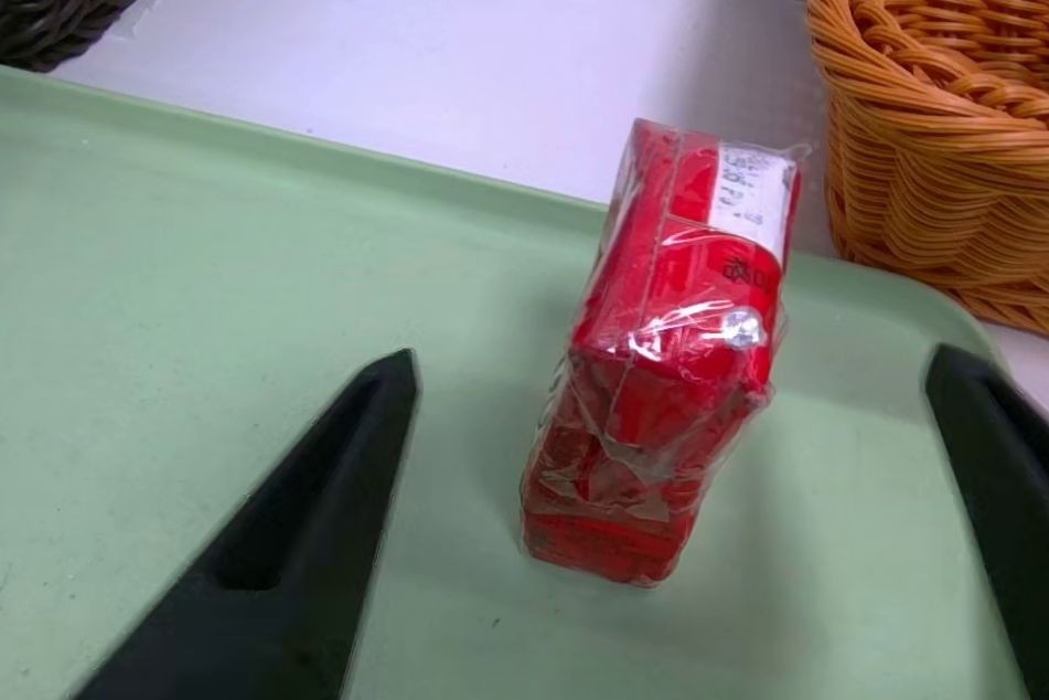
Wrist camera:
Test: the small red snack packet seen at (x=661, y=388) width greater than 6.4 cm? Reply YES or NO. NO
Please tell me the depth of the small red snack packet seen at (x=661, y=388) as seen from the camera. 0.091 m
